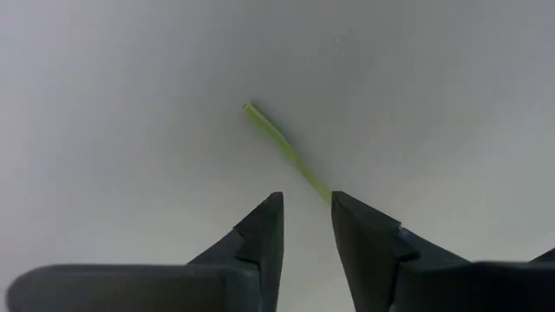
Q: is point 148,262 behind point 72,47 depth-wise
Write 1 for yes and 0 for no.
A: 1
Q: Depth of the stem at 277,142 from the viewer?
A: Estimated at 0.120 m.
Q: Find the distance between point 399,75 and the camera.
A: It's 0.111 m away.
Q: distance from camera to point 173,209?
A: The depth is 0.132 m.
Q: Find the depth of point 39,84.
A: Estimated at 0.088 m.
